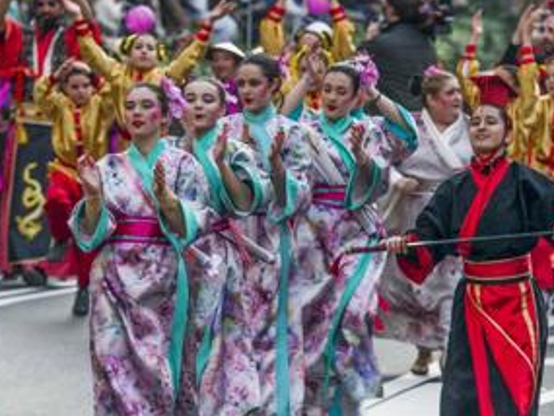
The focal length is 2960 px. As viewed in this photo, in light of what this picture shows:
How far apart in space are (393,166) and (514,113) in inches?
89.6

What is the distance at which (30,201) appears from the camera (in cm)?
1942

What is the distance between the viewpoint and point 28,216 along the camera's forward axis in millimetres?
19455

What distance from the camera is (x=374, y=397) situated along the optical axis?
1413 cm

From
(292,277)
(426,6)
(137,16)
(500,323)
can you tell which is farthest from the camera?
(137,16)

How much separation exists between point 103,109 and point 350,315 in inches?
186

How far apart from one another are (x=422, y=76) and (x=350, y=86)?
197 cm

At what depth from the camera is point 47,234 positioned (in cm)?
1950

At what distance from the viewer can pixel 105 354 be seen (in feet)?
36.7

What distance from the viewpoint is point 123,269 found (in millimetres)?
11189

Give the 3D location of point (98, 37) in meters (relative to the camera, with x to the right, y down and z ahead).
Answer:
(-1.06, -1.01, 17.56)

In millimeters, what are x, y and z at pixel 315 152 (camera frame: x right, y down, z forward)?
(171, -243, 13020)

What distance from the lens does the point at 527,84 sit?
55.9 ft

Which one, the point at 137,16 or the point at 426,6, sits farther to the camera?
the point at 137,16

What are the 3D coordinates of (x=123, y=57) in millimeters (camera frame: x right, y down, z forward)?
(-881, -864, 16984)

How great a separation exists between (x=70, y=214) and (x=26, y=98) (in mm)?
8023

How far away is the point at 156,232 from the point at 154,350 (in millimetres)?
451

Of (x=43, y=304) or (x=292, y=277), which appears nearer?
(x=292, y=277)

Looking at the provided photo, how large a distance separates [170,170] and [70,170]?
21.4ft

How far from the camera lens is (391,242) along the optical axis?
36.2 feet

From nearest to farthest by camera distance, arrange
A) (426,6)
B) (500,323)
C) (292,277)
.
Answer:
(500,323)
(292,277)
(426,6)

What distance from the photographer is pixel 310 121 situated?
1314 centimetres

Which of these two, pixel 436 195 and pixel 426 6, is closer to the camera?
pixel 436 195
